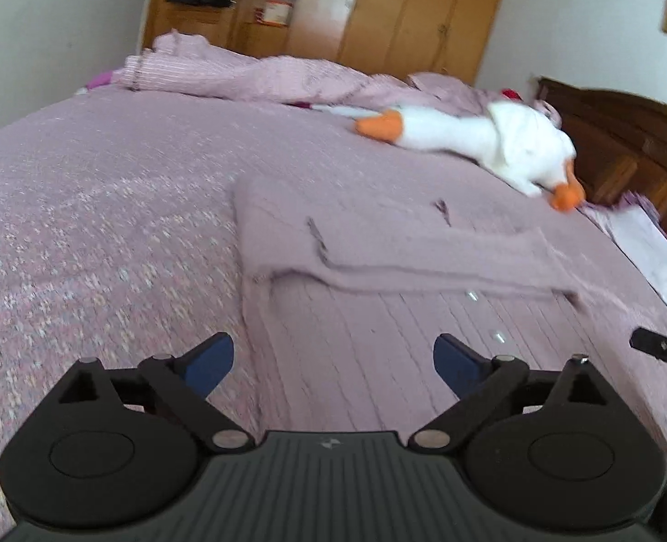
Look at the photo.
By my estimate, the bedspread at (82, 209) is 29.8 centimeters from the camera.
The real-world distance between the crumpled blanket at (251, 77) and the folded garment at (378, 264) is approximately 75.8 centimeters.
The distance from the camera to the surface at (117, 183) is 35.6 centimeters.
